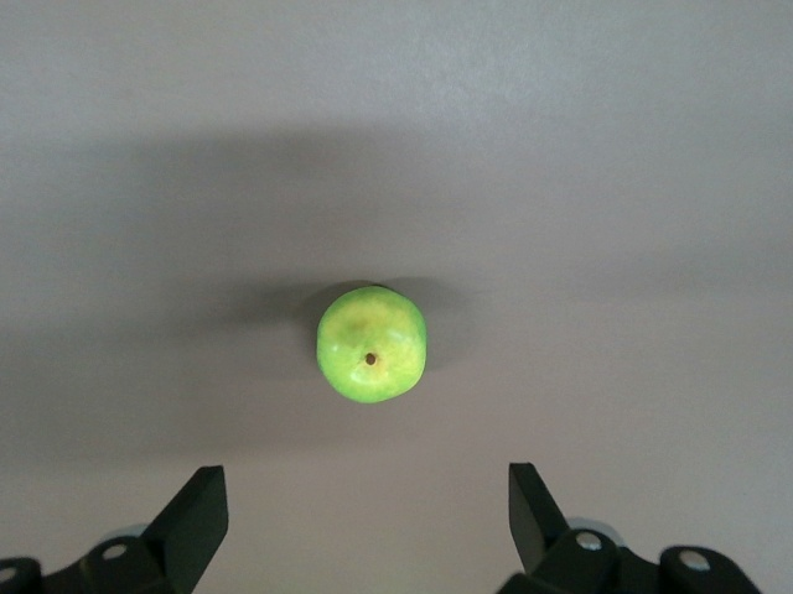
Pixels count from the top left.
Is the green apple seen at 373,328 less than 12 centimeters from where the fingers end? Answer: nope
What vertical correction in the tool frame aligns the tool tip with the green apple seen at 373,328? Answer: up by 2.1 centimeters
